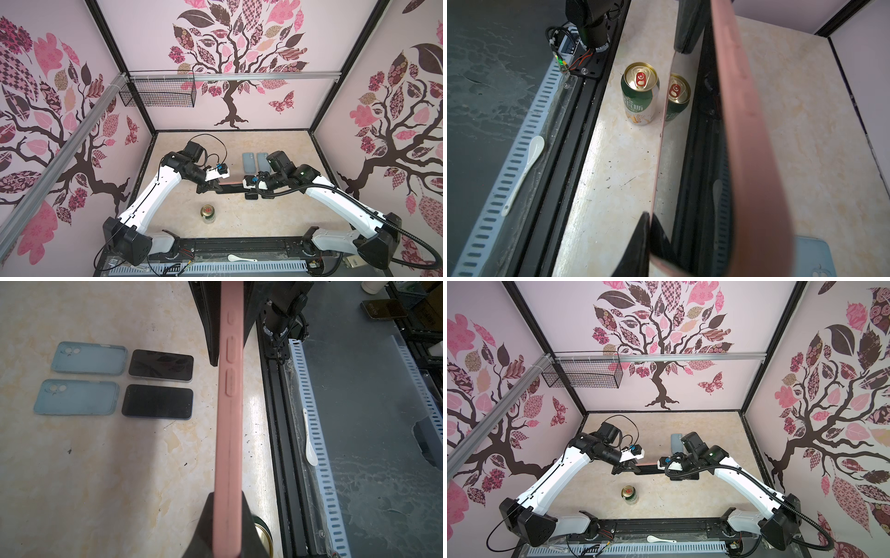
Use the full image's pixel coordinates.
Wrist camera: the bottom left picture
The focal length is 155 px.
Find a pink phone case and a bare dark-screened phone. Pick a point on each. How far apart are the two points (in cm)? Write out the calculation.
Pink phone case: at (229, 424), depth ≈ 6.3 cm
Bare dark-screened phone: at (161, 364), depth ≈ 37.9 cm
Offset across the image ≈ 19.2 cm
Depth offset = 37.9 - 6.3 = 31.6 cm
Distance = sqrt(offset across the image^2 + depth offset^2) = sqrt(19.2^2 + 31.6^2) = 37.0 cm
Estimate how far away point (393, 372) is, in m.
0.464
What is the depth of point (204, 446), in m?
0.335
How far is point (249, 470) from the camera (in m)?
0.330
